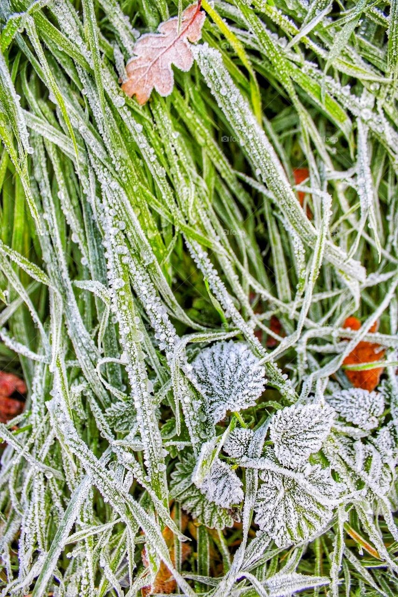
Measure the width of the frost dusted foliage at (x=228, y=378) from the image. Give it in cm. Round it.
3

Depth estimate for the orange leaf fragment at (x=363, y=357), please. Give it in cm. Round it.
28

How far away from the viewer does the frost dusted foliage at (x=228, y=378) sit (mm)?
246

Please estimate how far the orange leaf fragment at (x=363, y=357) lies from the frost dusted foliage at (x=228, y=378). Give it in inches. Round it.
3

